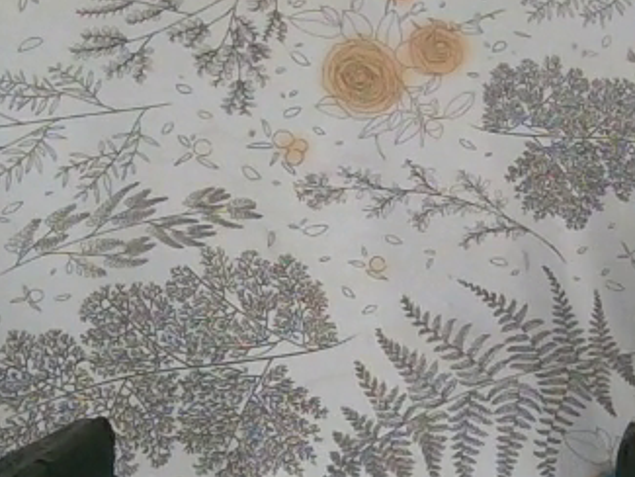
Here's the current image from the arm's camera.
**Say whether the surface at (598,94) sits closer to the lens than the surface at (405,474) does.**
No.

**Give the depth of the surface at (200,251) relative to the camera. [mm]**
374 mm.

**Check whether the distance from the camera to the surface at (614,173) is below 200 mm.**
No.

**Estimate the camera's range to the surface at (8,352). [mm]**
349 mm.

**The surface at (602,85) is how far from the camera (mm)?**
431 mm.

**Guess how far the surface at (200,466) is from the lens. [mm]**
347 mm.

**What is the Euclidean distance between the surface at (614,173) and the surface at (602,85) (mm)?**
48 mm.

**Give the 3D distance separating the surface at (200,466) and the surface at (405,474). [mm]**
88 mm.

